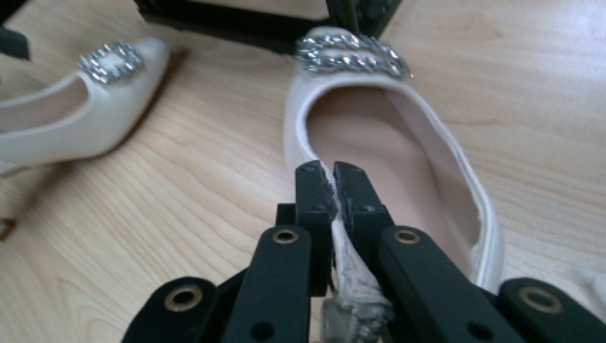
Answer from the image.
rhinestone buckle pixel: column 352, row 55
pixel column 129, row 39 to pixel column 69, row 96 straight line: 0.104m.
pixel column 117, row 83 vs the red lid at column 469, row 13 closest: Can't see any red lid.
